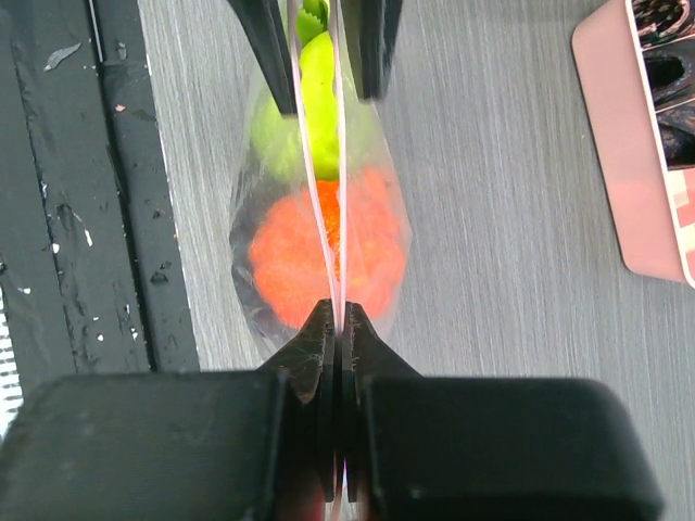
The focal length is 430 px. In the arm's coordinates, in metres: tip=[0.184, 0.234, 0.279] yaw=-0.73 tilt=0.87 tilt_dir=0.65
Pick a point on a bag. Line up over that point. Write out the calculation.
Bag: at (280, 274)
Where the gripper would land: (315, 293)
Offset right in the image ≈ -0.017 m
Offset up in the image ≈ 0.009 m
Image right, in the arm's axes = (cos(yaw), sin(yaw)) = (cos(-0.73), sin(-0.73)) = (0.745, -0.667)
Image up, in the arm's axes = (-sin(yaw), cos(yaw)) = (0.667, 0.745)
Move = offset right × image right + offset up × image up = -0.017 × (0.745, -0.667) + 0.009 × (0.667, 0.745) = (-0.007, 0.018) m
Goal = tip + move = (0.184, 0.234) + (-0.007, 0.018) = (0.177, 0.252) m
Length of the move = √((-0.007)² + 0.018²) = 0.019 m
Lined up before the move (within 0.02 m)? 0.019 < 0.02, so yes
